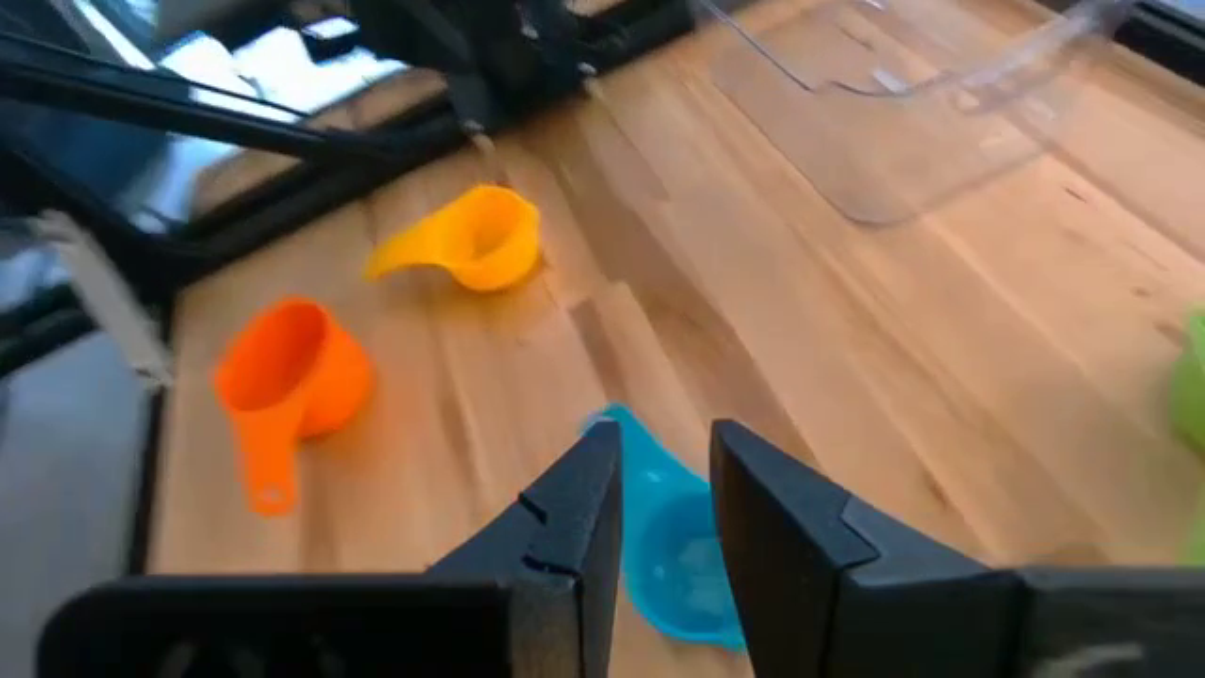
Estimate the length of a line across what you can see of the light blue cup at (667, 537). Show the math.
Actual size ≈ 11.1 cm
Edges: (639, 418), (693, 643)
Apparent size = sqrt((693 - 639)^2 + (643 - 418)^2) = 231 px
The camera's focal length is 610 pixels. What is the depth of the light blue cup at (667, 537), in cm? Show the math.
Depth = focal length * actual size / apparent size = 610 * 11.1 / 231 = 29.3 cm
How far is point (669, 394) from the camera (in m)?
0.36
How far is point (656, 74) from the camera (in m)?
0.52
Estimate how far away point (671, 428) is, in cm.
34.5
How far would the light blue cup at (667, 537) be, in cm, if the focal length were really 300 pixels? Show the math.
Depth = focal length * actual size / apparent size = 300 * 11.1 / 231 = 14.4 cm
